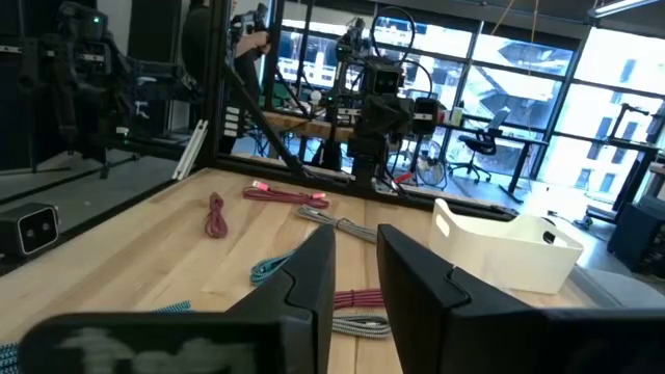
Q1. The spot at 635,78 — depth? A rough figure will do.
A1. 396 centimetres or so.

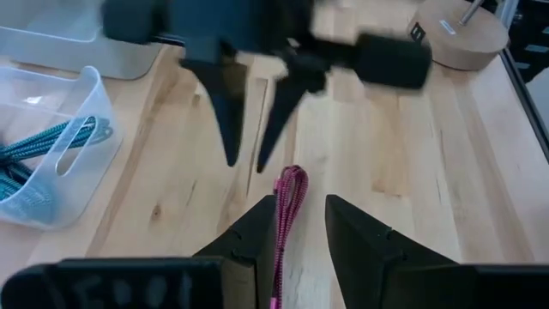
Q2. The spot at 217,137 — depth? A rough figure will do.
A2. 32 centimetres or so.

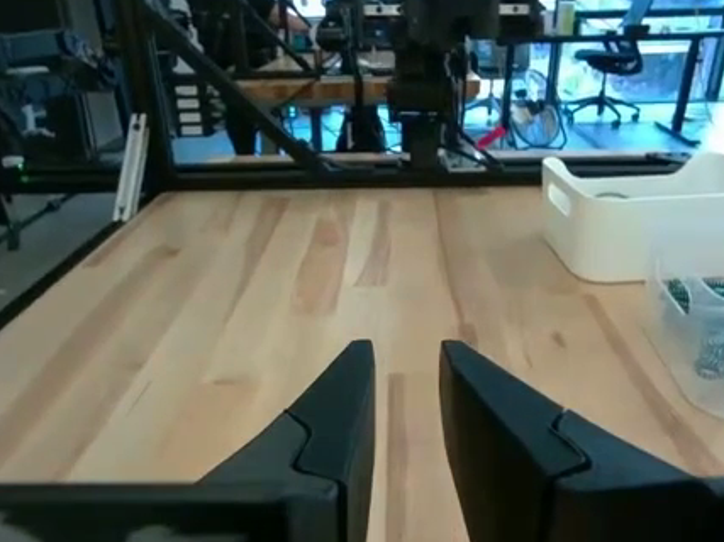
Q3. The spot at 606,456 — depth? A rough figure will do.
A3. 6 centimetres or so.

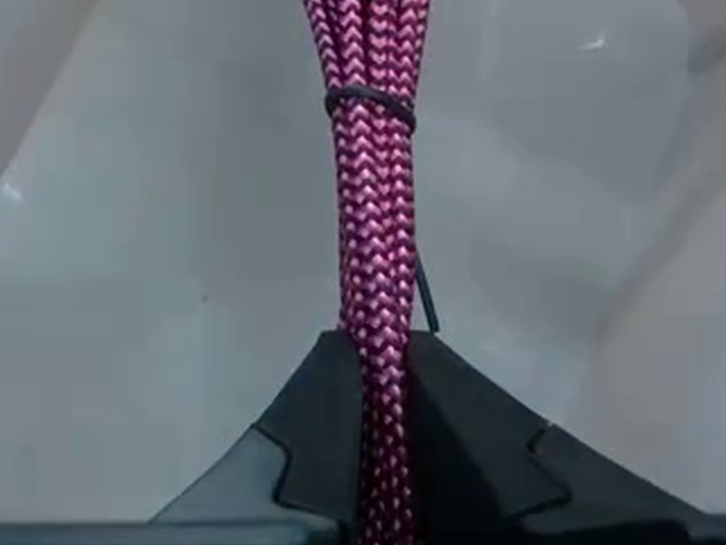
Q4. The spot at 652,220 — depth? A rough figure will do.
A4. 16 centimetres or so.

